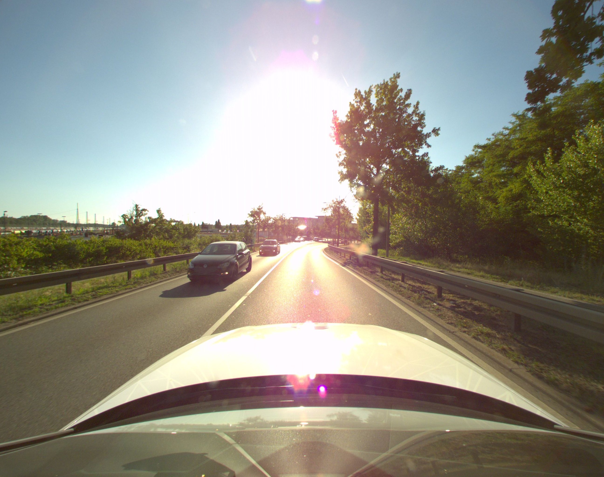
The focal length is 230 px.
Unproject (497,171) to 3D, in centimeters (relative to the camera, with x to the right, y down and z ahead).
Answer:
(1410, -478, 1665)

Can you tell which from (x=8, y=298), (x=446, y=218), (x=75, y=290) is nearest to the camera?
(x=8, y=298)

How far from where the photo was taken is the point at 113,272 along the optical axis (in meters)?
6.71

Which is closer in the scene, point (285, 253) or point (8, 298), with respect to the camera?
point (8, 298)

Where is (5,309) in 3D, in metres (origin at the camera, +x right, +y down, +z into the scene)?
(-6.06, 1.43, 4.55)

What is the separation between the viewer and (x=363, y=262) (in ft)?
42.9

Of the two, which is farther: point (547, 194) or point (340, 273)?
point (547, 194)

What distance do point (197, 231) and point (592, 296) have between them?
2701 centimetres

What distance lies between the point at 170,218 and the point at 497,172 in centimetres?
2784

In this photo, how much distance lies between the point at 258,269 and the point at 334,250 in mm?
13107

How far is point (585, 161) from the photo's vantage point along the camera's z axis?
9322 millimetres

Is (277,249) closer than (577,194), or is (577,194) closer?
(577,194)

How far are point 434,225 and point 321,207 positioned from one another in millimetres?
10757

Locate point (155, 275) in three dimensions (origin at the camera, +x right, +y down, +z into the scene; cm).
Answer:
(-575, 144, 861)

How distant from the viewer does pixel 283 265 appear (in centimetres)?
1301

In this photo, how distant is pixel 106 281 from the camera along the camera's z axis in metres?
7.63

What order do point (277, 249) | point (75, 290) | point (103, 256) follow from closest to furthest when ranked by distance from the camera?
point (75, 290), point (103, 256), point (277, 249)

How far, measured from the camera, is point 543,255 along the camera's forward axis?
34.4ft

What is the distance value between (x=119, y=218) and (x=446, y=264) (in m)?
23.3

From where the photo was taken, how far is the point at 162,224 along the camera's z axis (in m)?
19.2

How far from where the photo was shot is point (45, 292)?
608 cm

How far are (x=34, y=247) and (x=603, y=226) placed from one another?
72.8 feet

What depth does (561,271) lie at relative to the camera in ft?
26.3
